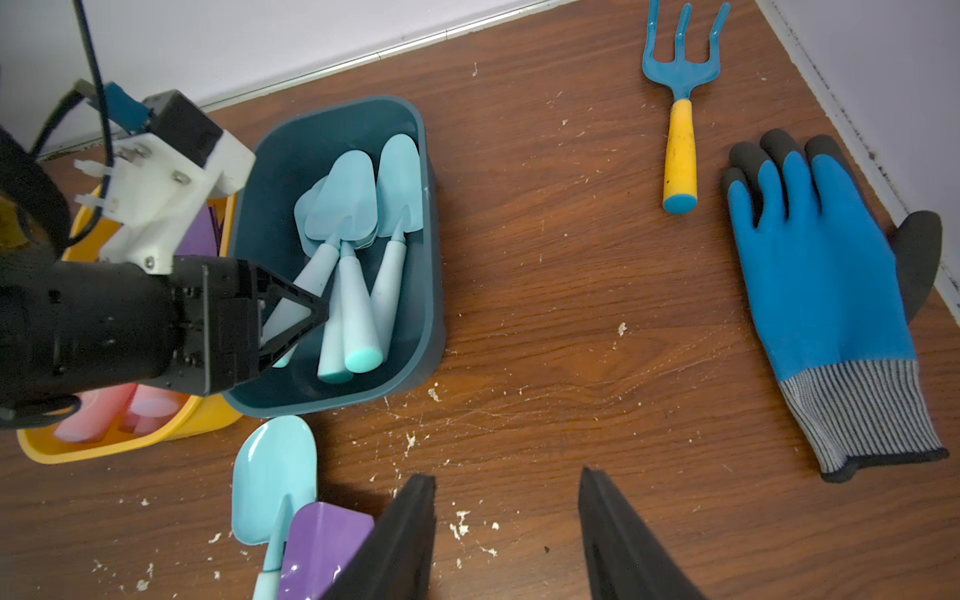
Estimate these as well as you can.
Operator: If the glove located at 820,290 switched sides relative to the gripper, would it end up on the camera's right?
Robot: No
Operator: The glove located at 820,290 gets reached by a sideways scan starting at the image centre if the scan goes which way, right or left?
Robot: Right
